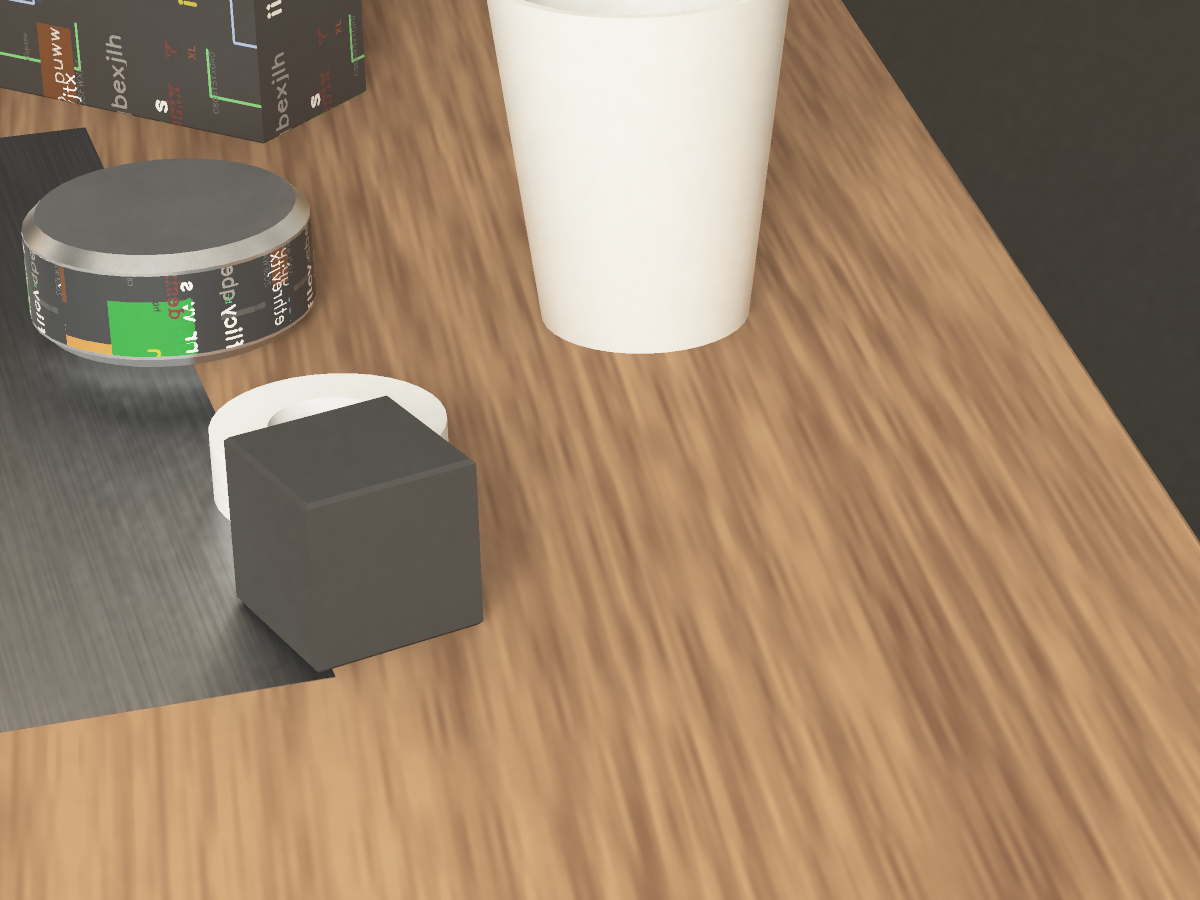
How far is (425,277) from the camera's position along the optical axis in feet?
3.390

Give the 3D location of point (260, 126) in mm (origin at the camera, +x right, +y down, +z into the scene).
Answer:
(-114, -109, 1138)

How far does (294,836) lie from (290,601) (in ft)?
0.275

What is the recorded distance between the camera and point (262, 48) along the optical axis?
112.8 cm

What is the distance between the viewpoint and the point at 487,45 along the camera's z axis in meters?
1.227

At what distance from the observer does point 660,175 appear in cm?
94.6

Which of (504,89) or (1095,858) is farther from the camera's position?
(504,89)

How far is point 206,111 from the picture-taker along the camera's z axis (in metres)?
1.149

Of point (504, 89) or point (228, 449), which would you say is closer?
point (228, 449)

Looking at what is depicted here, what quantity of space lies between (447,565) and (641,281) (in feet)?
0.559

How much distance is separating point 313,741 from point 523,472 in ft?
0.481

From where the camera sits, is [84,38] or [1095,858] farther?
[84,38]

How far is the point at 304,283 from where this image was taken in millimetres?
995

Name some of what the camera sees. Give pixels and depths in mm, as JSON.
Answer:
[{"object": "can", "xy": [169, 262], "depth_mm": 962}]

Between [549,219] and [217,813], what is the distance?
0.266 metres

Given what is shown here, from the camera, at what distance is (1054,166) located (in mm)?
3481

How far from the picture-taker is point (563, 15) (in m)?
0.925

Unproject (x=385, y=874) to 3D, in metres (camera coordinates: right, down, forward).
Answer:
(-0.047, 0.092, 0.734)
